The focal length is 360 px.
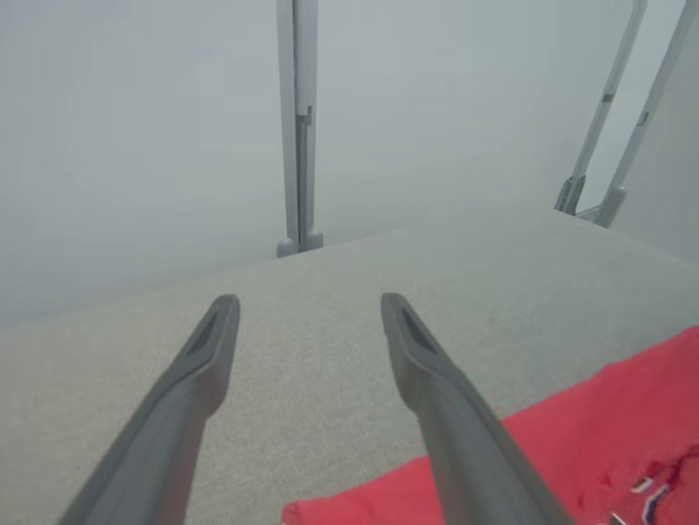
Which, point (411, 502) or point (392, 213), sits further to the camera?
point (392, 213)

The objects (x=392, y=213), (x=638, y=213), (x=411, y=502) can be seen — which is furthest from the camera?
(x=638, y=213)

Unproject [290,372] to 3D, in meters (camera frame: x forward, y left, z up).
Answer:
(0.285, 0.048, -0.091)

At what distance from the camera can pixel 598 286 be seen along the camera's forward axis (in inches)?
17.07

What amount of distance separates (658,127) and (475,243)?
2.875 ft

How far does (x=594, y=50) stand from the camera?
37.88 inches

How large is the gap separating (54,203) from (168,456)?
0.620m

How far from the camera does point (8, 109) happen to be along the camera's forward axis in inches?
16.77

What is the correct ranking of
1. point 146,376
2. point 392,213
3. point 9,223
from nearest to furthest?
point 146,376
point 9,223
point 392,213

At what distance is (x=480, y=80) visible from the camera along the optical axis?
2.722 feet

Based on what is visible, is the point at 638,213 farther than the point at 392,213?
Yes

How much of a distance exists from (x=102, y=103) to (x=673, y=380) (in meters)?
0.727

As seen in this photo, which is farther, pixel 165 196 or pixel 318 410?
pixel 165 196

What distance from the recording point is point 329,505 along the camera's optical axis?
187 millimetres

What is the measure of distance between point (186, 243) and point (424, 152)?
564 mm

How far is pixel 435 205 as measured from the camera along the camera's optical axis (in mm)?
950

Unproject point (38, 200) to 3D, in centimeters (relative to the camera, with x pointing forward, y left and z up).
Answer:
(48.5, 46.2, 9.4)

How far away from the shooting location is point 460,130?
87.1 centimetres

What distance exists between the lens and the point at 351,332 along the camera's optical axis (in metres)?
0.331

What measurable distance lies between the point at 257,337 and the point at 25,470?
0.188 metres

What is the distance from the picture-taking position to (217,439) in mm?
233

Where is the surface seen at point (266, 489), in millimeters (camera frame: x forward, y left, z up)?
(209, 51, -141)

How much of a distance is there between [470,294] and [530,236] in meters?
0.212
